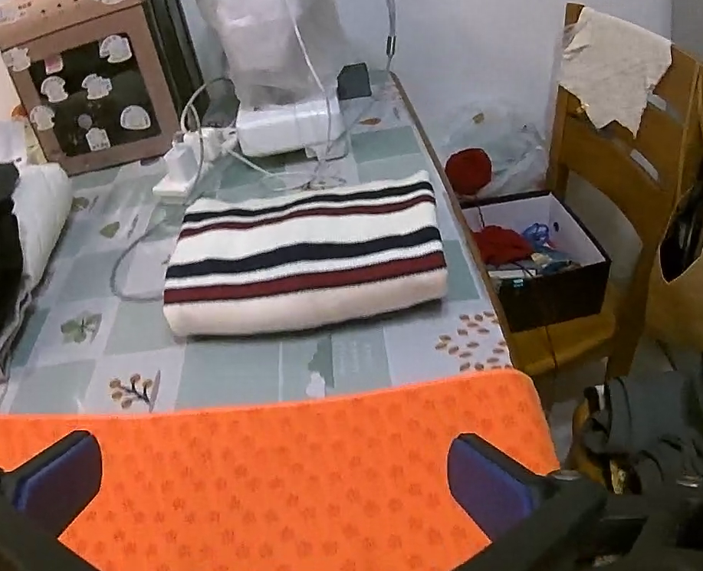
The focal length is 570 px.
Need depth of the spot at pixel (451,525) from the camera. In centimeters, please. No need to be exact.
Estimated at 37 cm.
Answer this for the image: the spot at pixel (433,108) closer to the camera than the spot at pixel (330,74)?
no
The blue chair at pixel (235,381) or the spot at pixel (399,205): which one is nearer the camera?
I don't see the blue chair anywhere in the frame.
